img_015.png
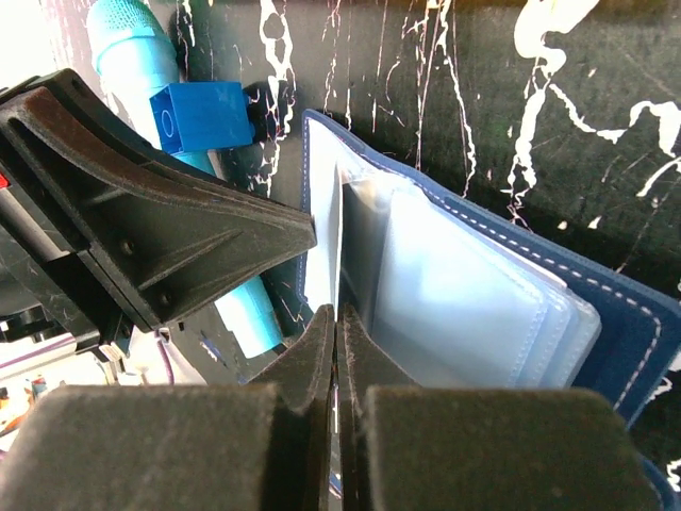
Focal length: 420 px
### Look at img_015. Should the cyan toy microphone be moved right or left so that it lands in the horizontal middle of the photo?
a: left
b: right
b

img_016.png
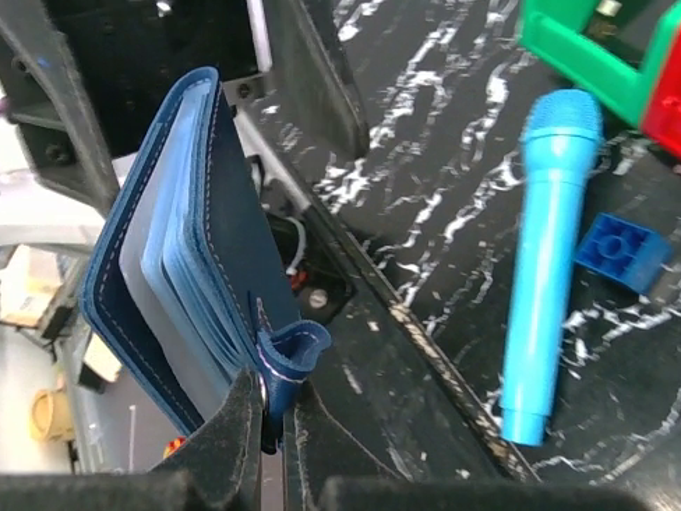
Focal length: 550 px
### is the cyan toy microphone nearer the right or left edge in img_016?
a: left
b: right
b

